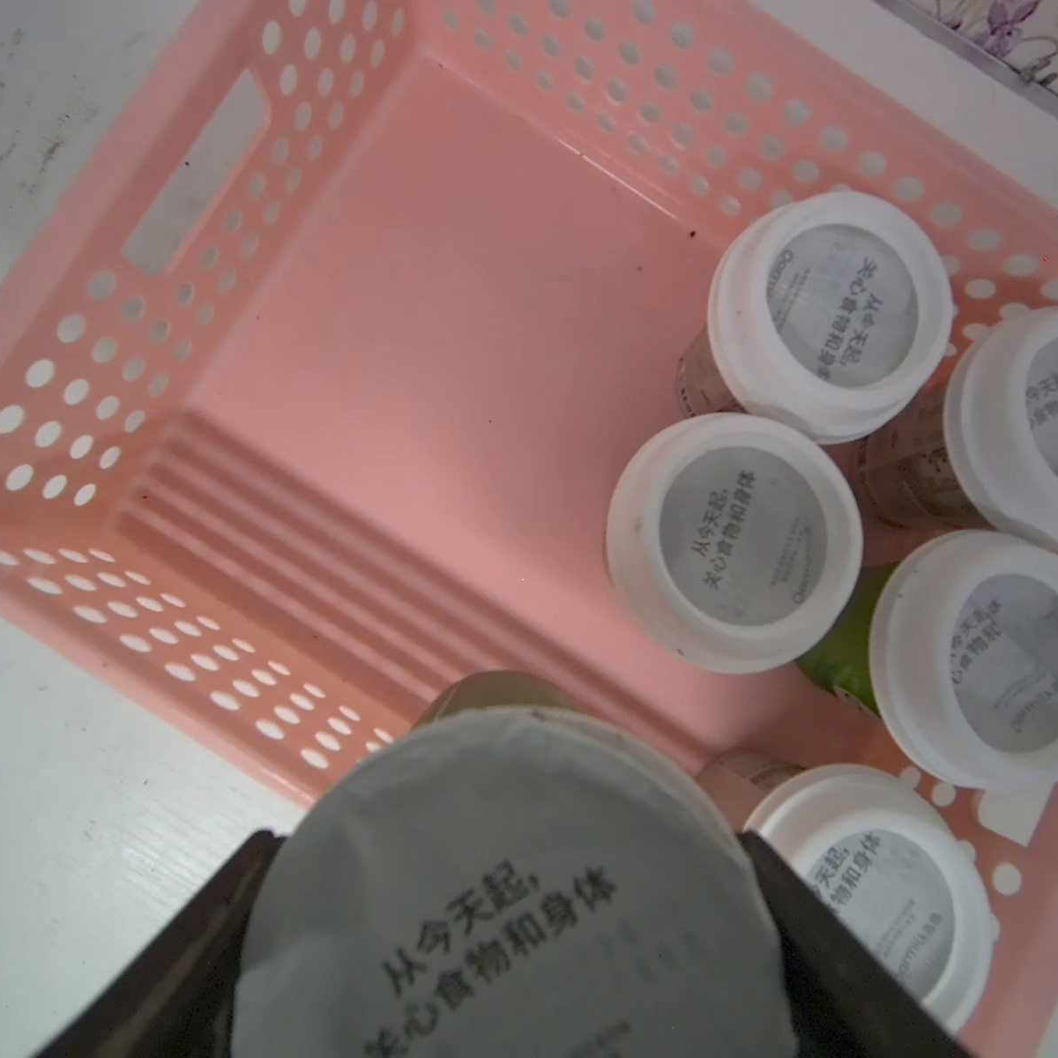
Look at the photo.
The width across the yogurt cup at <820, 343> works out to seven centimetres.
